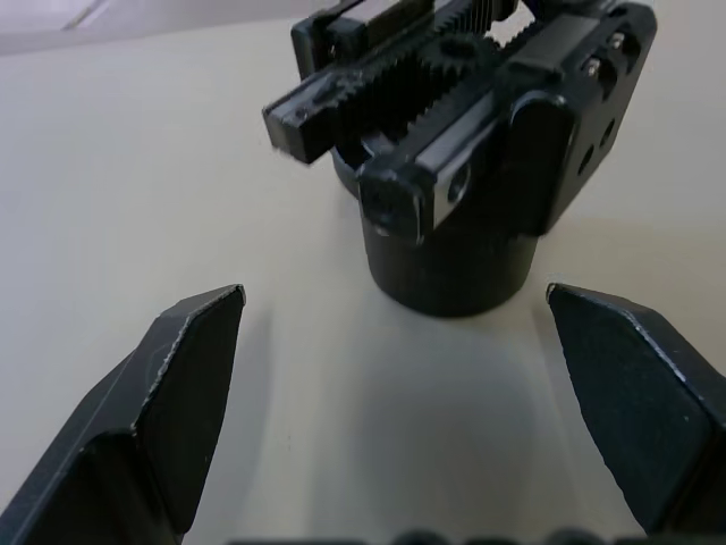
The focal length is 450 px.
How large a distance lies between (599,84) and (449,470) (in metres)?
0.073

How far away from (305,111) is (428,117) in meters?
0.019

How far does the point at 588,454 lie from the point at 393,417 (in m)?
0.038

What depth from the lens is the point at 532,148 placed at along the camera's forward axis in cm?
6.5

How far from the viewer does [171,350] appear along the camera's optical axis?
0.067 m

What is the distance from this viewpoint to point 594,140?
71mm

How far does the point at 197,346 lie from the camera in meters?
0.075

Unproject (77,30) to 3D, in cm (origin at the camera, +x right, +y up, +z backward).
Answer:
(-17.7, 14.9, -27.7)

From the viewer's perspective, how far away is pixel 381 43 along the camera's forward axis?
0.251 ft

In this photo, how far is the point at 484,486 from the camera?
0.084 meters

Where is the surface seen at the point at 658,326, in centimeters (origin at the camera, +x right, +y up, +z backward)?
(4.8, -0.9, -7.0)

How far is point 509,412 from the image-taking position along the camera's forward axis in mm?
93

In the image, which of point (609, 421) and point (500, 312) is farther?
point (500, 312)

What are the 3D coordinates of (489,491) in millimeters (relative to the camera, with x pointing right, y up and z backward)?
(24, -42, -83)

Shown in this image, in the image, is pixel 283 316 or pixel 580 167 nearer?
pixel 580 167

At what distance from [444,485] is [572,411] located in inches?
1.20

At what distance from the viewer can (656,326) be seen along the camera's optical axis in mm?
70

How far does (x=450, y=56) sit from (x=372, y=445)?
75 mm

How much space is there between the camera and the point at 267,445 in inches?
3.67

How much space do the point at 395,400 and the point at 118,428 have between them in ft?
0.188
